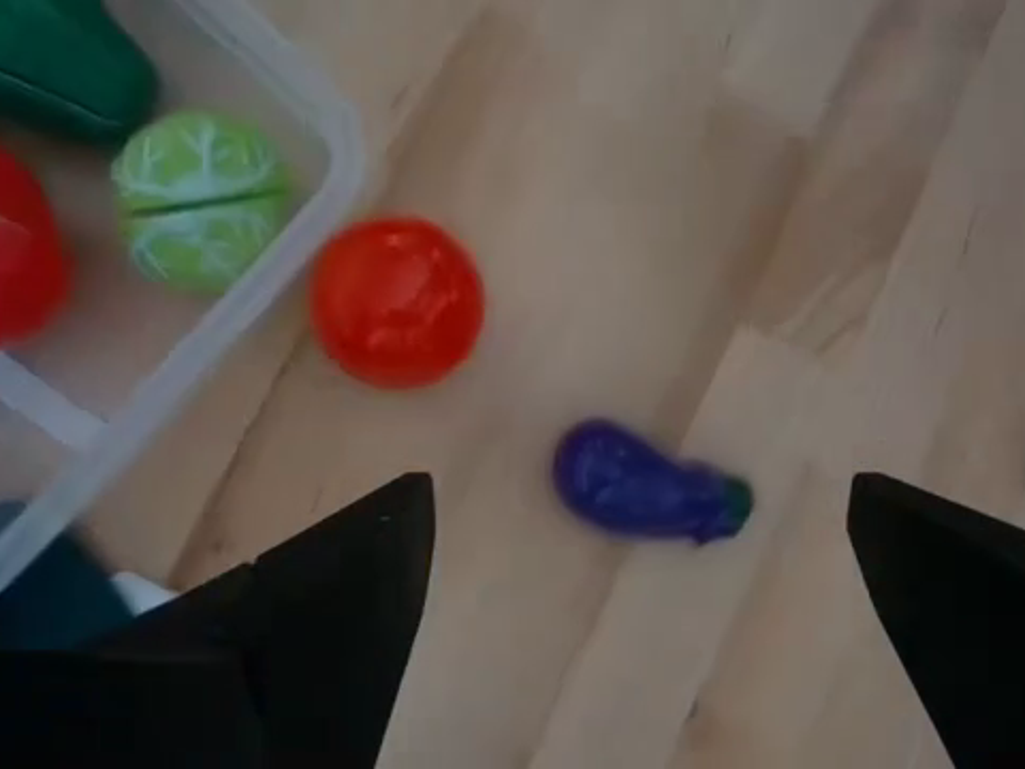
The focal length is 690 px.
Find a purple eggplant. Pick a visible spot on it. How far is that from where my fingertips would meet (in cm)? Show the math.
Where the fingertips would meet: pixel (647, 512), depth ~ 11.0 cm
Purple eggplant: pixel (648, 485), depth ~ 22.7 cm
Ahead = object depth - fingertip depth = 22.7 - 11.0 = 11.7 cm
Right of the fingertips ~ 1.1 cm
Down from the fingertips ~ 1.2 cm
Straight-line distance = sqrt(ahead**2 + right**2 + down**2) = sqrt(11.7**2 + 1.1**2 + 1.2**2) = 11.8 cm
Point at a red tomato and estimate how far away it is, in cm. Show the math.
Pixel: (398, 302)
Edge pixels: (310, 303), (483, 303)
Size in pixels = 483 - 310 = 173 px
Actual size ~ 5.1 cm
Depth = focal length * actual size / size in pixels = 690 * 5.1 / 173 = 20.3 cm
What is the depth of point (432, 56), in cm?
25.0
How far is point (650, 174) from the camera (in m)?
0.261
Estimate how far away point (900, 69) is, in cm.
28.1
